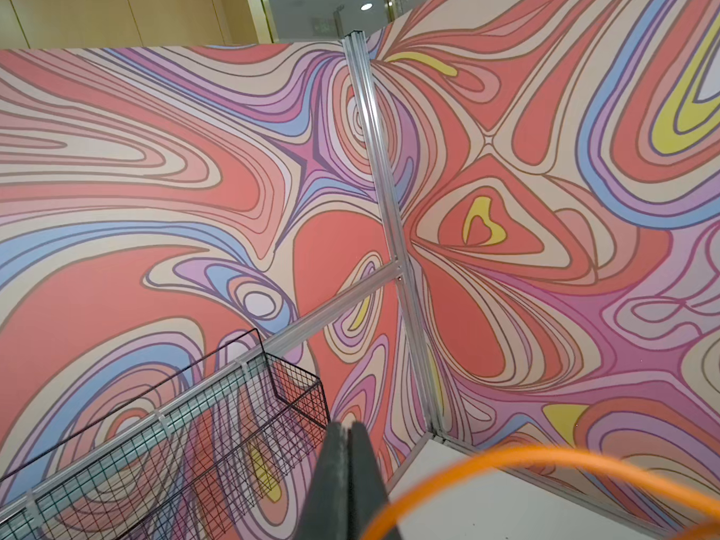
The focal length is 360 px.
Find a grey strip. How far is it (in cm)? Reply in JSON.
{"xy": [356, 52], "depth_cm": 78.2}
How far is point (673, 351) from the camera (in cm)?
56.1
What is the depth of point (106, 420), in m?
0.501
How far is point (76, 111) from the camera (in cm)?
48.5
